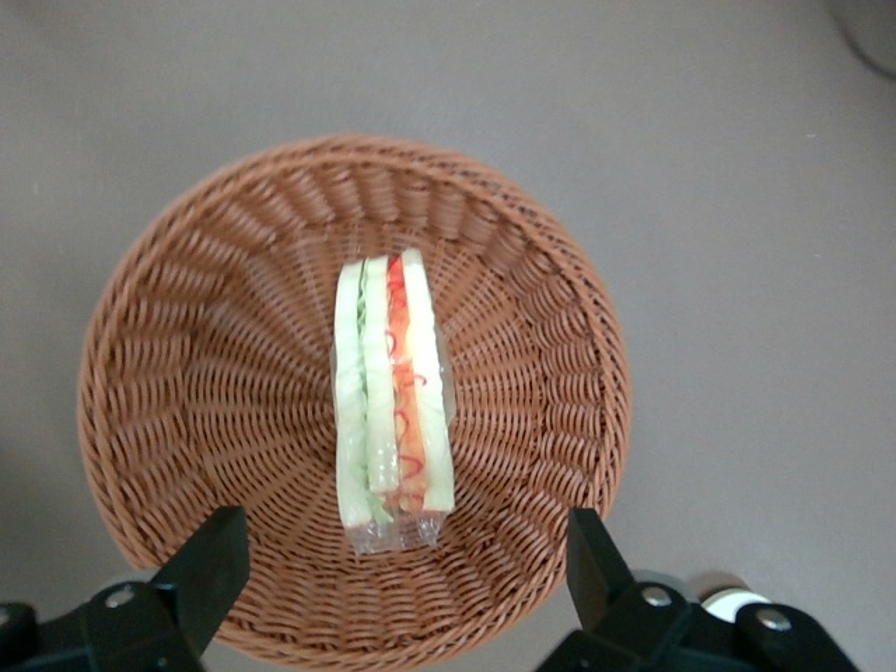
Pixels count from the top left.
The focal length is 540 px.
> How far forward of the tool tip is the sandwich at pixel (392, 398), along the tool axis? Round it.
8cm.
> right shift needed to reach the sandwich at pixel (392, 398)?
no
